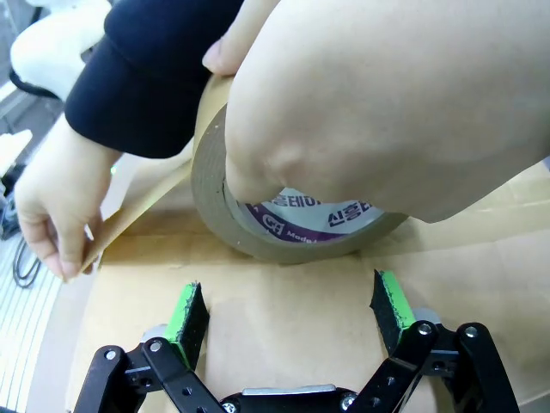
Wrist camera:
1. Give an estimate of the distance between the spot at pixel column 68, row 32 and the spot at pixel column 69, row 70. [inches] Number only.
2.9
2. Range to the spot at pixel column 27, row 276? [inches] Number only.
19.4
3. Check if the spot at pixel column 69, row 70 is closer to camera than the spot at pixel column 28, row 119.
yes
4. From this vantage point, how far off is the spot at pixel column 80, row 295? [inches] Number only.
11.5
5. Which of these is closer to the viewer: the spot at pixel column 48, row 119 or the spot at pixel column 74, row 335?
spot at pixel column 74, row 335
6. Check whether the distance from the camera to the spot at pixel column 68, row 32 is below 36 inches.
yes
